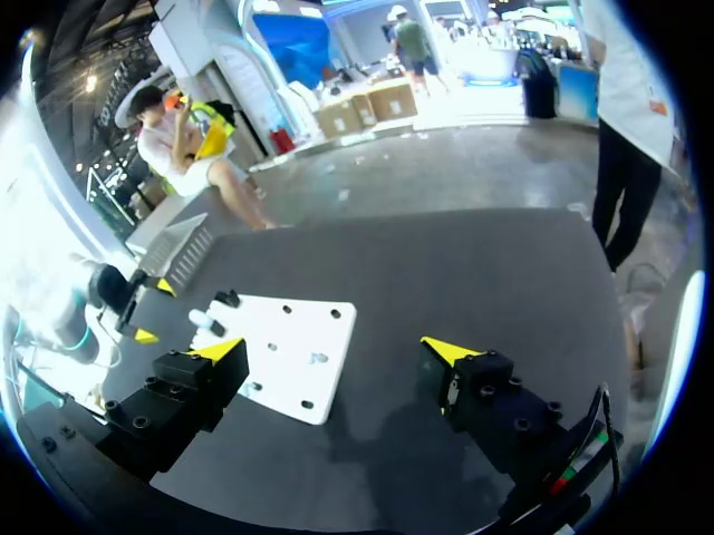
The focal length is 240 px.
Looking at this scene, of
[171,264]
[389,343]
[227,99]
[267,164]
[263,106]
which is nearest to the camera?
[389,343]

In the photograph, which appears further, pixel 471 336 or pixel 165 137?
pixel 165 137

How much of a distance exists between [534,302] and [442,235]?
166 mm

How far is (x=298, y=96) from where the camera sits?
2.593 meters

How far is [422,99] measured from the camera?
2.639 m

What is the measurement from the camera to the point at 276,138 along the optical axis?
116.75 inches

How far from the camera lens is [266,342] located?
311 millimetres

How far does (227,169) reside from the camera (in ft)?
3.539

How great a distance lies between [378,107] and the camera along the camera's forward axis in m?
2.475

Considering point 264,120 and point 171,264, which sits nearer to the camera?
point 171,264

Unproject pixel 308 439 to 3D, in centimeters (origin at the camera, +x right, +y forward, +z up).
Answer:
(-3.8, 20.5, -20.0)

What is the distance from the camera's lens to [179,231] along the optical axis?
2.211 ft

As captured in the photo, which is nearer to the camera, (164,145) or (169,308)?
(169,308)

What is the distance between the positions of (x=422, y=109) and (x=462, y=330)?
10.255 ft

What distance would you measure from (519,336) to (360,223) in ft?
1.015

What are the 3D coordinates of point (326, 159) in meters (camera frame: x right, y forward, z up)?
(-0.196, 2.611, 1.180)

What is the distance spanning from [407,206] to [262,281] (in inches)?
52.08

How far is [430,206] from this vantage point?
1.447 m

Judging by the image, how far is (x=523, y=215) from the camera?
0.277 m

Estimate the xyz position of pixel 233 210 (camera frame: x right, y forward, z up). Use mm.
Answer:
(-595, 1173, 272)

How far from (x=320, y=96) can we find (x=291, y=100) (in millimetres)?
476

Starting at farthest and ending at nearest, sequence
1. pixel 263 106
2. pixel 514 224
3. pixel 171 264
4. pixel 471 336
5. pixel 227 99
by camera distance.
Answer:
pixel 263 106 > pixel 227 99 > pixel 171 264 > pixel 514 224 > pixel 471 336

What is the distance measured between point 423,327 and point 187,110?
1.528 metres
